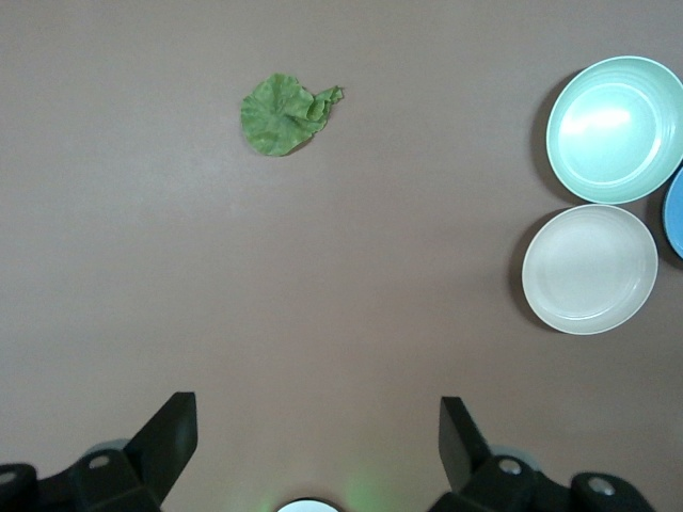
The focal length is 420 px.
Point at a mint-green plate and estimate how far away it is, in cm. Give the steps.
Location: (615, 123)
Endpoints: (614, 58), (614, 203)
Span in pixels = 203 - 58 = 145 px
True span ≈ 19.6 cm
Depth = focal length * true span / span in pixels = 420 * 19.6 / 145 = 56.8 cm
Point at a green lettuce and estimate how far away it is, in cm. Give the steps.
Location: (283, 114)
Endpoints: (269, 78), (310, 138)
Span in pixels = sqrt((310 - 269)^2 + (138 - 78)^2) = 73 px
True span ≈ 10.1 cm
Depth = focal length * true span / span in pixels = 420 * 10.1 / 73 = 58.1 cm
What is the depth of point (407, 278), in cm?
64.0
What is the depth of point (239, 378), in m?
0.68
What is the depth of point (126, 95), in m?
0.60
